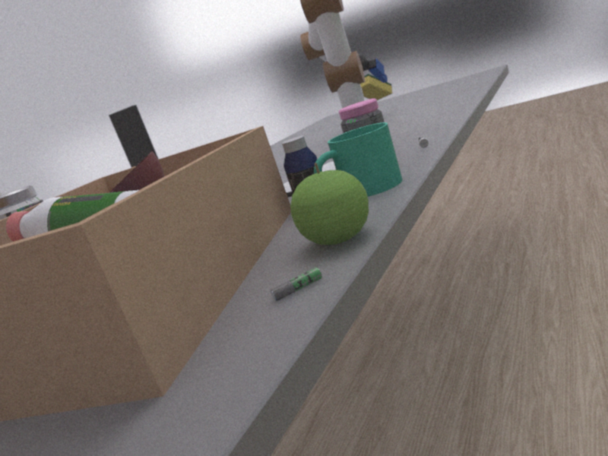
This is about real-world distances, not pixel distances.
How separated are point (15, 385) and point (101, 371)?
0.07m

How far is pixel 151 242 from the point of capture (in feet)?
1.08

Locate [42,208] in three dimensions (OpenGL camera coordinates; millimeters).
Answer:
(-228, 17, -415)

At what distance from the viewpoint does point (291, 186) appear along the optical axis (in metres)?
0.61

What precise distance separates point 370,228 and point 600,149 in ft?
8.34

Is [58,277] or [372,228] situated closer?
[58,277]

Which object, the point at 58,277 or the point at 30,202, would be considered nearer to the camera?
the point at 58,277

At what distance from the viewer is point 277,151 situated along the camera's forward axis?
1.35 metres

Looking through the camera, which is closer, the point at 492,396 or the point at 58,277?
the point at 58,277

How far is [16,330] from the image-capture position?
308 mm

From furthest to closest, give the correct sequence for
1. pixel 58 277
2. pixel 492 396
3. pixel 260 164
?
pixel 492 396 → pixel 260 164 → pixel 58 277

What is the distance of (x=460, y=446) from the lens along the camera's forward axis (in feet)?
3.28

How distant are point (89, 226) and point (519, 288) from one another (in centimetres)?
147.5

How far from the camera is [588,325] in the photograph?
1.23 m

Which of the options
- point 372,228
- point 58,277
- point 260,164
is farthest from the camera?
point 260,164

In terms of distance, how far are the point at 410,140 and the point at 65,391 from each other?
69.4cm

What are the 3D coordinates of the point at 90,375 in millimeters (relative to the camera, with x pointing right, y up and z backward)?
(-139, -96, -309)

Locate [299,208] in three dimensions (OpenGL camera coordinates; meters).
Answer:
(-0.004, 0.018, -0.441)

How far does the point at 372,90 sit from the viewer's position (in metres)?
1.26

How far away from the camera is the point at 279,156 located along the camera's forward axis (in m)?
1.24

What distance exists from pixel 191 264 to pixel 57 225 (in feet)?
0.43

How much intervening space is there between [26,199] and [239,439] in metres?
0.47

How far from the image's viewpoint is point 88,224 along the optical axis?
27.5 cm
